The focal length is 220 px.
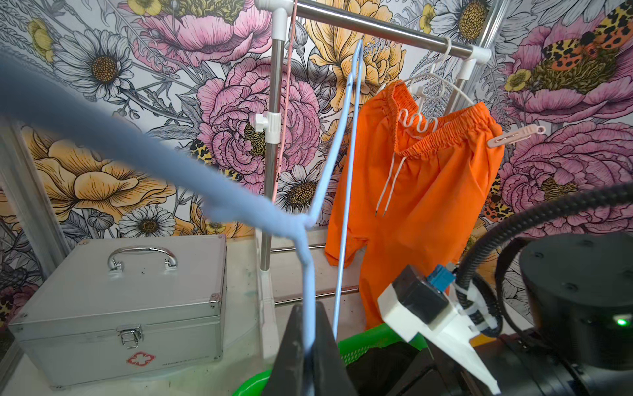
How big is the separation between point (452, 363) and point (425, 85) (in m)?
0.782

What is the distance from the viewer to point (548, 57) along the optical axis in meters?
0.610

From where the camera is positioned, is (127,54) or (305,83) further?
(305,83)

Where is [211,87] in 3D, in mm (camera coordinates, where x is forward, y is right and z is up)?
(518, -229, 227)

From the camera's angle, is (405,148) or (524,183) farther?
(524,183)

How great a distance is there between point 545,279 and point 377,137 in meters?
0.462

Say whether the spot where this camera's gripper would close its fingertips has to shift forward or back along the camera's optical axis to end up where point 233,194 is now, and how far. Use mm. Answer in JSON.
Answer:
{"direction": "back", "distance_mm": 40}

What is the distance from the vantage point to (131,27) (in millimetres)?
422

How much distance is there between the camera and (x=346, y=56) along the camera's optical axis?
1.992 ft

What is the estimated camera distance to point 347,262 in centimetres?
66.9

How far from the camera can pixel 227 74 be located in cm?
51.8

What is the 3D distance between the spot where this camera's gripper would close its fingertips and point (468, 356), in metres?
0.163

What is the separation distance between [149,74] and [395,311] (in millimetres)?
588

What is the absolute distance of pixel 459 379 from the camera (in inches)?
7.02

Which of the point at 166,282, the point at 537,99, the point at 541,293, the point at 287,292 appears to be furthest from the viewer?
the point at 537,99

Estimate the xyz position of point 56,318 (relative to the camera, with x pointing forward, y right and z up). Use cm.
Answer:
(29.0, -33.1, -15.6)

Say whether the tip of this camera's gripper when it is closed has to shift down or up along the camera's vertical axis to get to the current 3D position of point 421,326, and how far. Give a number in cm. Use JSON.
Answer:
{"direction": "down", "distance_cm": 5.0}

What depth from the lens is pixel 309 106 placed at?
629 millimetres

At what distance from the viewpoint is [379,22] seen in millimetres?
371

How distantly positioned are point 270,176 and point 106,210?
444 millimetres

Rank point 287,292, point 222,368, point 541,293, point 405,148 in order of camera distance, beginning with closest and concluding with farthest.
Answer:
1. point 541,293
2. point 222,368
3. point 405,148
4. point 287,292

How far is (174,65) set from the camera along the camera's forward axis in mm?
473

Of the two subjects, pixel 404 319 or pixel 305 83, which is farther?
pixel 305 83

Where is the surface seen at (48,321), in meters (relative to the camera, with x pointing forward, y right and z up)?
(0.287, -0.338, -0.158)

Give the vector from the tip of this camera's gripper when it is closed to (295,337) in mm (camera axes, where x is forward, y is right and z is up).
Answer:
(-21, -5, 5)

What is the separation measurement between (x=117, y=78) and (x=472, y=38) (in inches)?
39.49

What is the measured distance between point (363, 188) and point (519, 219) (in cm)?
49.0
